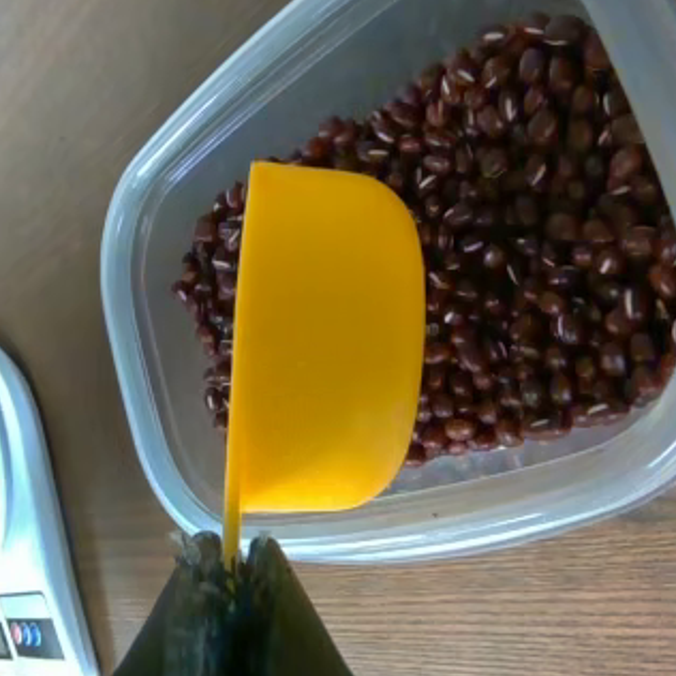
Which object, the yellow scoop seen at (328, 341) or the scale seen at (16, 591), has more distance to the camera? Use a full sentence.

Between the yellow scoop seen at (328, 341) and the scale seen at (16, 591), the greater distance from the camera belongs to the scale.

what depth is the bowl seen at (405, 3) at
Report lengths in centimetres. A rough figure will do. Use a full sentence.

The bowl seen at (405, 3) sits 14cm from the camera.

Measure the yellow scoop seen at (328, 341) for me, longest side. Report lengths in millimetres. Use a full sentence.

The overall length of the yellow scoop seen at (328, 341) works out to 56mm.

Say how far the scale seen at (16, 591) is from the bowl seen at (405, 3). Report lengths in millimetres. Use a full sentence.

Between the scale seen at (16, 591) and the bowl seen at (405, 3), the distance is 380mm.

